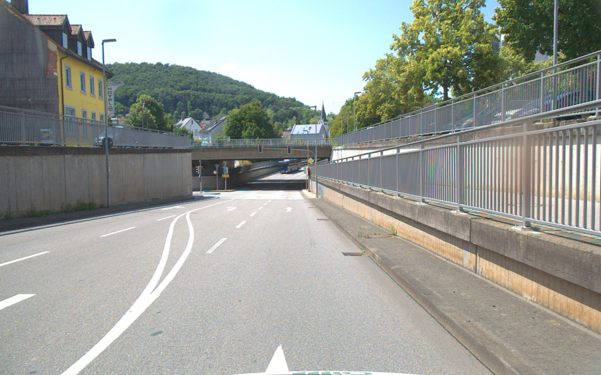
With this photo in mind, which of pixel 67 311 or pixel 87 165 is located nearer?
pixel 67 311

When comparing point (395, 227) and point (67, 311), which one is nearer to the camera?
point (67, 311)

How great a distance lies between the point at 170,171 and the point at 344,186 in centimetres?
2061

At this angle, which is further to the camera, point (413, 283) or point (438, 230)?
point (438, 230)

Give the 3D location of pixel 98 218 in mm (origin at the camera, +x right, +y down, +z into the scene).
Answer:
(-8495, 1327, 20779)

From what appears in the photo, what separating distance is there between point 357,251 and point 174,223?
9006 millimetres

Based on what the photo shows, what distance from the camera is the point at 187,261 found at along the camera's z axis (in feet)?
32.1

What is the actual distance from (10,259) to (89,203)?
15.5 m

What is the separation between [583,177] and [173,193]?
40.0 metres

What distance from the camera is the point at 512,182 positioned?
6.60 m

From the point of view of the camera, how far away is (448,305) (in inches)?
228

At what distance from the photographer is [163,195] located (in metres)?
39.1

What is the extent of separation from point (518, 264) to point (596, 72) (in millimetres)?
6395

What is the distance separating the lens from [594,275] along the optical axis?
178 inches

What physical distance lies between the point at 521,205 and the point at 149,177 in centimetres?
3185

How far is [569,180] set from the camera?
17.2ft

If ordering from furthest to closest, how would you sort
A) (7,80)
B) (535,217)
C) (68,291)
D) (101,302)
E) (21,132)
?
(7,80), (21,132), (68,291), (101,302), (535,217)

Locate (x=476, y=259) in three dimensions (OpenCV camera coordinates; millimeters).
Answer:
(2615, 1098, 7708)

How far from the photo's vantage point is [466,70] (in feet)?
91.9

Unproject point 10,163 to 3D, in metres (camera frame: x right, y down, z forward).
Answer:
(-10.36, -0.71, 17.77)

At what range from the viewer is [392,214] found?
14033 mm

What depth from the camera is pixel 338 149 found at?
66360 mm

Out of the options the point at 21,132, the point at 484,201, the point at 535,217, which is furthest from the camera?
the point at 21,132
